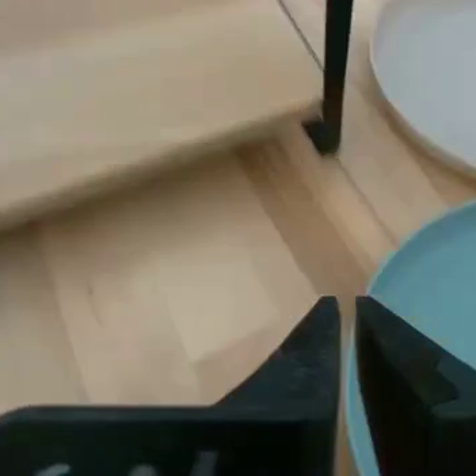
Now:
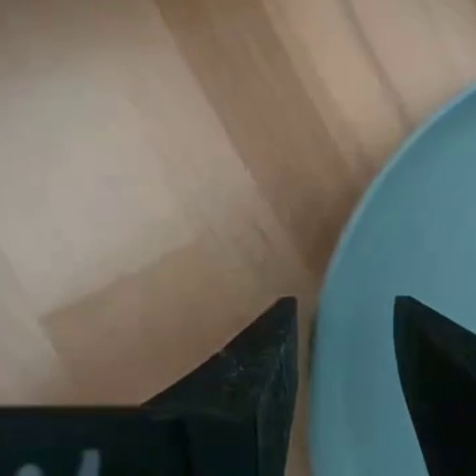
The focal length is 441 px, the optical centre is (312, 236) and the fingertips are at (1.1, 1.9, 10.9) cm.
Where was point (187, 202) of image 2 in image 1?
[273, 296]
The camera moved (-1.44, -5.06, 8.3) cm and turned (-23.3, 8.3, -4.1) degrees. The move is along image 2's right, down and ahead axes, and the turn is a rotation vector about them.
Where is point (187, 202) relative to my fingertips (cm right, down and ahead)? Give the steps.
Match in image 1: (273, 296)
Lens distortion: small
With the camera's turn undone = (273, 296) rotated by (23.3, -8.3, 4.1) degrees = (207, 107)
Shift in y = 107 - 202 = -95 px
Pixels from centre = 107 - 236 = -129 px
Depth = (focal length · move down - pixels from centre · move ahead) / shift = (441 · (-5.06) - (-129) · 8.3) / (-95) = (-2231.46 - (-1070.7)) / (-95) = -1160.76 / (-95) = 12.2 cm
Right of the camera = (x - centre x) · depth / focal length = (187 - 312) · 12.2 / 441 = -3.5 cm
Down from the camera = (y - centre y) · depth / focal length = (202 - 236) · 12.2 / 441 = -0.9 cm
Offset = (right, down, depth) - fingertips = (-3.5, -0.9, 12.2) - (1.1, 1.9, 10.9) = (-4.6, -2.8, 1.3) cm
If I closed now, would that point be between the fingertips? no
